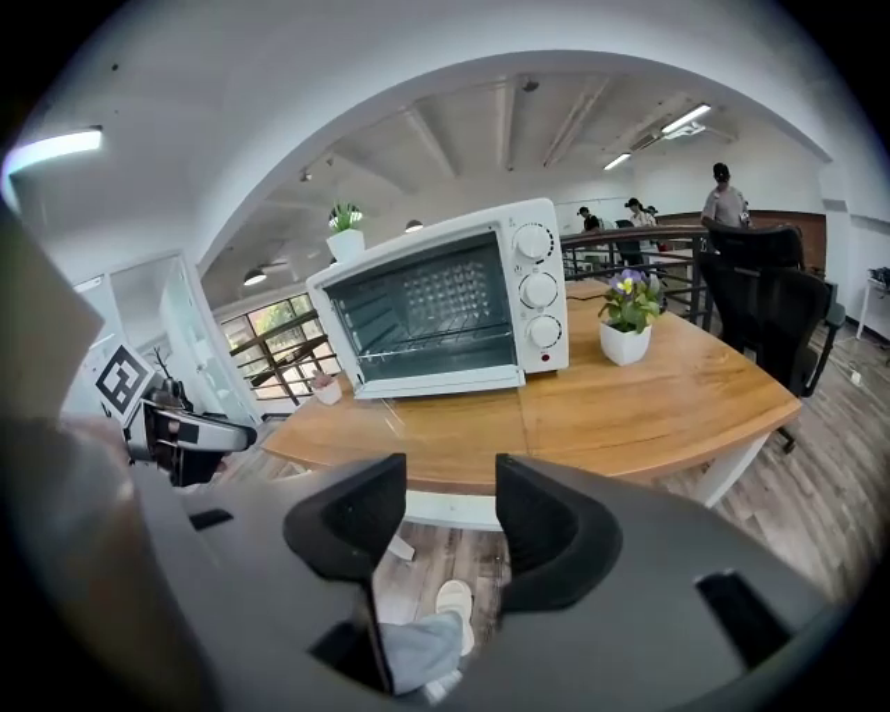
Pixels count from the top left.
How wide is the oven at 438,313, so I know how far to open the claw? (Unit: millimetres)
About 257mm.
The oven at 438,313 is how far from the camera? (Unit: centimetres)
About 57.6cm.
